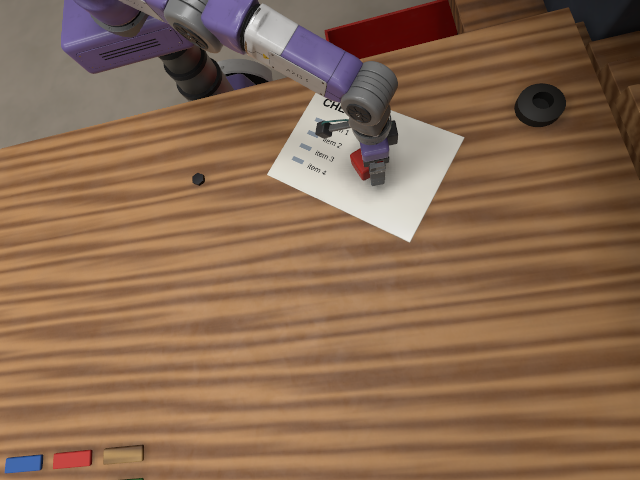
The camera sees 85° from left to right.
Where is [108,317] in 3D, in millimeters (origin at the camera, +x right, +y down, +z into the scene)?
(-486, 178, 796)

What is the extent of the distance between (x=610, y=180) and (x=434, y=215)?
0.334m

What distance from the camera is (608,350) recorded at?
0.603 metres

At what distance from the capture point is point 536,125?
71.5 cm

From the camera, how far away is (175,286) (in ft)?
2.572

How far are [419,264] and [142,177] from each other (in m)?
0.702

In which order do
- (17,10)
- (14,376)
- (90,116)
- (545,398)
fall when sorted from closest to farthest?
(545,398) < (14,376) < (90,116) < (17,10)

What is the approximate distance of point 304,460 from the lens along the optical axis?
0.650 meters

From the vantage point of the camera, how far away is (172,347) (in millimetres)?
751

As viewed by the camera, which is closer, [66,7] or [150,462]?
[150,462]

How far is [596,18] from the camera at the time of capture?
0.798 meters

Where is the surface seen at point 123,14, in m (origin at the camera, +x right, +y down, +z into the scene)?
(-0.415, -0.476, 0.731)

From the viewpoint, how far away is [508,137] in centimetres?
72.6

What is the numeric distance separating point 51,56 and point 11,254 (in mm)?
1969

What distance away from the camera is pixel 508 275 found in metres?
0.662

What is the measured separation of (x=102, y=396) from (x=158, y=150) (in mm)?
587

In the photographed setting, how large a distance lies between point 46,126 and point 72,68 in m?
0.400

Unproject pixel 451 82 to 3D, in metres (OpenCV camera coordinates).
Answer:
(0.296, -0.355, 0.780)

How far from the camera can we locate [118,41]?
0.798m

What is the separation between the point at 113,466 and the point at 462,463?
0.686 metres

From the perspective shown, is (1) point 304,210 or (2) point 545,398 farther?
(1) point 304,210

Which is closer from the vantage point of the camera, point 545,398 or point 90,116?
point 545,398

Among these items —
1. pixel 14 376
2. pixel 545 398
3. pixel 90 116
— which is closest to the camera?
pixel 545 398
